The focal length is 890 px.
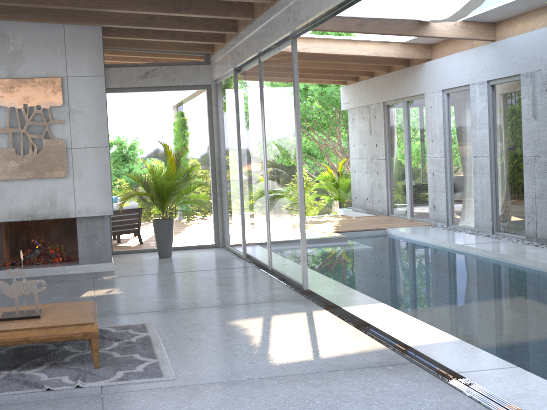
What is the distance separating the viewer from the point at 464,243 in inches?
526

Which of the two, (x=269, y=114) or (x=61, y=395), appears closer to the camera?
(x=61, y=395)

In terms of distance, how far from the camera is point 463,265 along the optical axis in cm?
1152

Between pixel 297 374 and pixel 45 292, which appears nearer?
pixel 297 374

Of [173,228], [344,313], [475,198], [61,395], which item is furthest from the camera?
[475,198]

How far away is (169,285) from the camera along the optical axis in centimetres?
1056

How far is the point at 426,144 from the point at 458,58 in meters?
2.15

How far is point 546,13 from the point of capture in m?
12.6

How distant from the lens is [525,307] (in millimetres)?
8421

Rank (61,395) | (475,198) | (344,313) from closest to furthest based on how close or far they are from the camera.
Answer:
(61,395) < (344,313) < (475,198)

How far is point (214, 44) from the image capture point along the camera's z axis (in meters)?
13.9

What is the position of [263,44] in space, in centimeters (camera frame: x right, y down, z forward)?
(-12, -187, 1035)

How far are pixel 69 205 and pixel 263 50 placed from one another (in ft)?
11.7

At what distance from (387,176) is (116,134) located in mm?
7137

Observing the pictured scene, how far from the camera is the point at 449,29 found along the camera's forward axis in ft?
45.7

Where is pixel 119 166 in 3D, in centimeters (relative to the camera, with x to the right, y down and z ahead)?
(-249, -62, 1429)

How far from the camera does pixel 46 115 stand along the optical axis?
11906 millimetres

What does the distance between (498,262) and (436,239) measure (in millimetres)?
2535

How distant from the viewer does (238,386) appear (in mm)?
5805

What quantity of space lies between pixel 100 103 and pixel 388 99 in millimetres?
8355

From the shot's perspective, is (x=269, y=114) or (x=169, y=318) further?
(x=269, y=114)

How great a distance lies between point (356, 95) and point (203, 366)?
50.2 ft

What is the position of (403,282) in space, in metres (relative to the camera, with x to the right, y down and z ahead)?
(1.51, 0.90, 10.32)
